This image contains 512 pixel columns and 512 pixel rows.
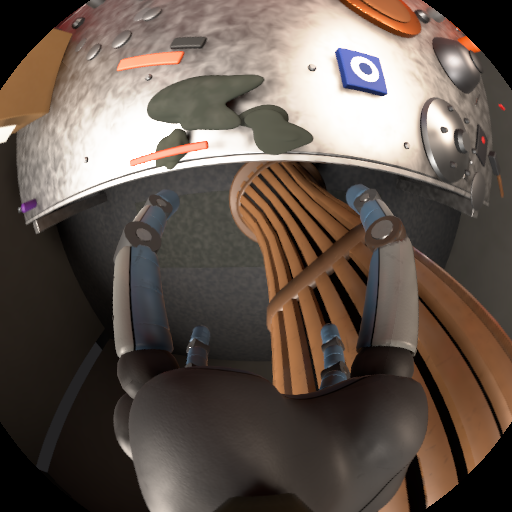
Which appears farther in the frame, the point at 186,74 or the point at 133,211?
the point at 133,211

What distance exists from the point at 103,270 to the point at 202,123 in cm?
221.3

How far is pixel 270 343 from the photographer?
206.6cm

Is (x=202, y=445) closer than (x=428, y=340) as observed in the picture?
Yes

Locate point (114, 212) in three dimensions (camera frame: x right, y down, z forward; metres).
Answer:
(-1.343, -0.413, 1.350)

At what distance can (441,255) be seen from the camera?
4.725 feet

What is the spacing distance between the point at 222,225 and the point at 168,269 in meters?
0.712

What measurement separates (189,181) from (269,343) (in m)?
1.942

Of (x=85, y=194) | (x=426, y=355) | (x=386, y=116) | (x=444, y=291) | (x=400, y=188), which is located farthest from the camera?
(x=400, y=188)

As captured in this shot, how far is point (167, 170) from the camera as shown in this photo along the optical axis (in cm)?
44.4

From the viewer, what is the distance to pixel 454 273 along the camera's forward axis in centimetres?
133.6

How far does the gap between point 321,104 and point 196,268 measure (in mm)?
1524

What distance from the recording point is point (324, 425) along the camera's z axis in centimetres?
2.9

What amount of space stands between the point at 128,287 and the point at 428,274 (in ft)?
0.971

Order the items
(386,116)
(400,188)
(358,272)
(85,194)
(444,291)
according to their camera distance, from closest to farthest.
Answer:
(444,291)
(358,272)
(386,116)
(85,194)
(400,188)

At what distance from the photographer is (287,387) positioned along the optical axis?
0.754 feet

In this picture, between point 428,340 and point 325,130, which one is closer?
point 428,340

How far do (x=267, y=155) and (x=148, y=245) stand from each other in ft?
1.445

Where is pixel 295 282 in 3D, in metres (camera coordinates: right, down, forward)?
(0.086, 0.058, 0.390)

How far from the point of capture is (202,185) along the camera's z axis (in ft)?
4.136

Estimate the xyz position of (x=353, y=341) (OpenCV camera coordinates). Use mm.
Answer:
(126, 110, 197)

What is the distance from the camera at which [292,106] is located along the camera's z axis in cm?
35.9

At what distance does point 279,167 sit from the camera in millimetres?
866
